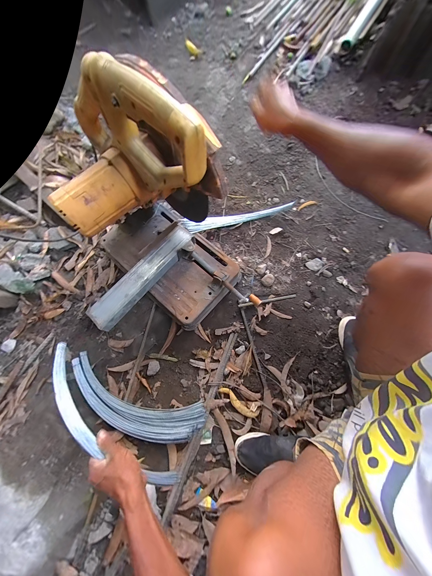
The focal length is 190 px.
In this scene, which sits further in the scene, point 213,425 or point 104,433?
point 213,425

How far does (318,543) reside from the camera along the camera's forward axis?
0.220 metres

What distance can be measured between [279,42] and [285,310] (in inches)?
49.28

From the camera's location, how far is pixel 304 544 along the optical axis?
0.700 feet

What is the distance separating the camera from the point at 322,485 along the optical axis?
0.285 meters

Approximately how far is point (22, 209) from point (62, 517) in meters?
0.984

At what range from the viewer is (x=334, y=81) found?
771 mm

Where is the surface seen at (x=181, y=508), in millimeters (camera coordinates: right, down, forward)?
(-92, 585, 507)

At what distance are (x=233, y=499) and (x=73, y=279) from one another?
82.1cm

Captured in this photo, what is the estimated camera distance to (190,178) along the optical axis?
0.273m

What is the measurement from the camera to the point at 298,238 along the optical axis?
0.734m

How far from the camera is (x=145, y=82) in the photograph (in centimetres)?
22.3

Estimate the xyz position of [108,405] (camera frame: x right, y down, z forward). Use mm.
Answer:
(-319, 348, 567)

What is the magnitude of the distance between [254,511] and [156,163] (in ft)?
1.800

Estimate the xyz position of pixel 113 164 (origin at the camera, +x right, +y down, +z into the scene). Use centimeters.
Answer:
(-19.4, -23.4, 36.1)

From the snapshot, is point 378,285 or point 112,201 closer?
point 378,285

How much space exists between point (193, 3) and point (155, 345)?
5.369 ft

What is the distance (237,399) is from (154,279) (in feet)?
1.470

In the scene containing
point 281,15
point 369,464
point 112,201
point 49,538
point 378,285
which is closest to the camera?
point 369,464

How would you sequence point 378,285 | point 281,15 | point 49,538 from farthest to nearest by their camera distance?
1. point 281,15
2. point 49,538
3. point 378,285

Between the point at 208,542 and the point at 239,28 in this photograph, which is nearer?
the point at 208,542

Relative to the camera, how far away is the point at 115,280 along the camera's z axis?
70.1 cm

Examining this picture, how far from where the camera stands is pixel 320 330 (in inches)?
25.27
